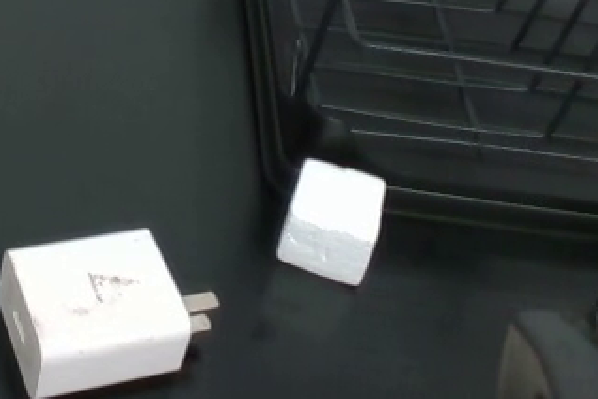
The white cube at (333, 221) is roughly 3.3 cm across.
